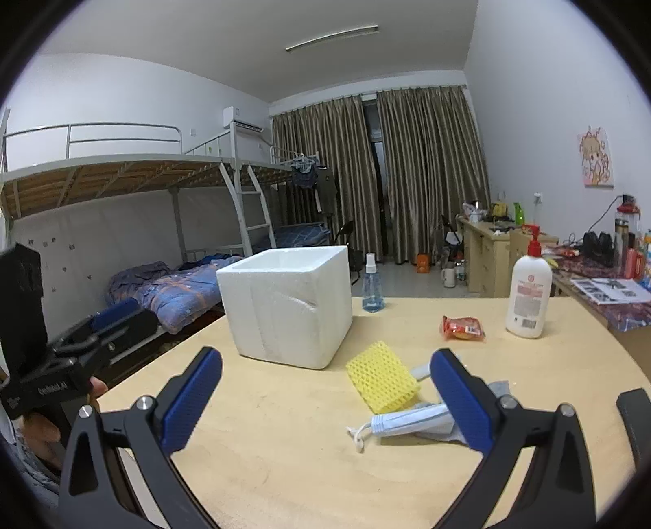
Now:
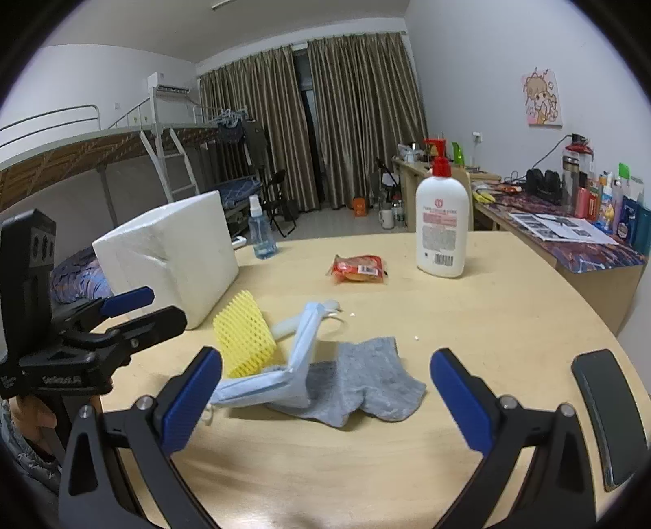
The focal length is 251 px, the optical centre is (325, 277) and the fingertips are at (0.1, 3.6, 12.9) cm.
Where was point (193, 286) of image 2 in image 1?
[327, 331]
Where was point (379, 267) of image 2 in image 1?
[479, 328]
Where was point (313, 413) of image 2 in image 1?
[455, 436]
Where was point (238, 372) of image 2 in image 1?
[388, 407]
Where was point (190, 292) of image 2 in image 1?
[325, 337]
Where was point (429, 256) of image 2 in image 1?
[518, 320]
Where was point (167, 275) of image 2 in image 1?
[313, 319]
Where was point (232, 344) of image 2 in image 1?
[377, 385]
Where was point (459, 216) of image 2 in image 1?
[545, 289]
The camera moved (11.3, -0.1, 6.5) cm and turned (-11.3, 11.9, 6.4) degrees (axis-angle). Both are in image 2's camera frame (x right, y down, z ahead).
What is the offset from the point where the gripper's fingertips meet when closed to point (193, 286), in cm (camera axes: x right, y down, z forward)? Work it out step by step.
Match in image 1: (327, 331)
Lens distortion: too large to triangulate
Estimated depth ≈ 31.0 cm
Right of the camera ≈ -18.2 cm
Down from the camera ≈ 1.2 cm
From the fingertips = (right, down, depth) - fingertips = (-18.2, 1.2, 31.0) - (0.1, 3.6, 12.9) = (-18.3, -2.4, 18.1) cm
Between the fingers? no
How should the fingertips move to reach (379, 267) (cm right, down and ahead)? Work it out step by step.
Match in image 1: (479, 328)
Lens distortion: too large to triangulate
Estimated depth ≈ 37.1 cm
Right of the camera = (x - centre x) * depth / focal length = (379 - 325) * 37.1 / 251 = 8.0 cm
Down from the camera = (y - centre y) * depth / focal length = (267 - 277) * 37.1 / 251 = -1.5 cm
From the fingertips = (right, down, depth) - fingertips = (8.0, -1.5, 37.1) - (0.1, 3.6, 12.9) = (7.9, -5.1, 24.2) cm
Between the fingers? no
